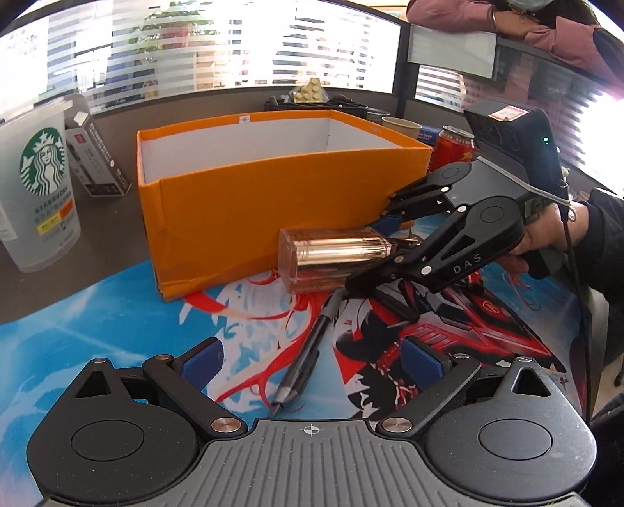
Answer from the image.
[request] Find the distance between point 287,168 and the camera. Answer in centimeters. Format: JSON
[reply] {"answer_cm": 20}
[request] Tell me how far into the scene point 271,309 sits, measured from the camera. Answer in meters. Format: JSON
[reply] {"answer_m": 0.22}
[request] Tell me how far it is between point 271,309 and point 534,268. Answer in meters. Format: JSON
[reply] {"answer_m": 0.25}
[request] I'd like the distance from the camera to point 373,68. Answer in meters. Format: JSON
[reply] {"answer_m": 0.57}
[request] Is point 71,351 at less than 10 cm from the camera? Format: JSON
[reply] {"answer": false}
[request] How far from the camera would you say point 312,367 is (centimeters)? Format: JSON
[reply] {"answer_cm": 18}
